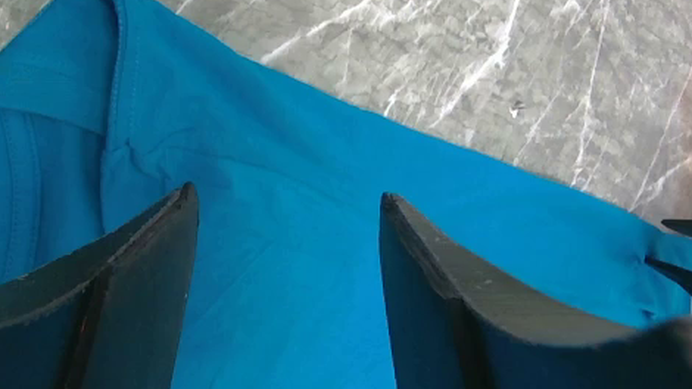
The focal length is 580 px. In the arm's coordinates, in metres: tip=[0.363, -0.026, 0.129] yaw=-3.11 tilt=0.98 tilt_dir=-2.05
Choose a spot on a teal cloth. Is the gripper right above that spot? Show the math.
Teal cloth: pixel (114, 102)
Going straight down, the gripper lands at: (143, 160)
Offset right in the picture ≈ -0.012 m
Offset up in the picture ≈ 0.023 m
Picture right, in the arm's axes = (cos(yaw), sin(yaw)) = (cos(-3.11), sin(-3.11)) = (-1.000, -0.032)
Picture up, in the arm's axes = (-sin(yaw), cos(yaw)) = (0.032, -1.000)
Move = offset right · picture right + offset up · picture up = -0.012 · (-1.000, -0.032) + 0.023 · (0.032, -1.000) = (0.013, -0.023) m
Target = tip + move = (0.363, -0.026) + (0.013, -0.023) = (0.376, -0.049) m
Distance to move = √(0.013² + (-0.023)²) = 0.026 m
Lined up (within 0.02 m)? 0.026 ≥ 0.02, so no
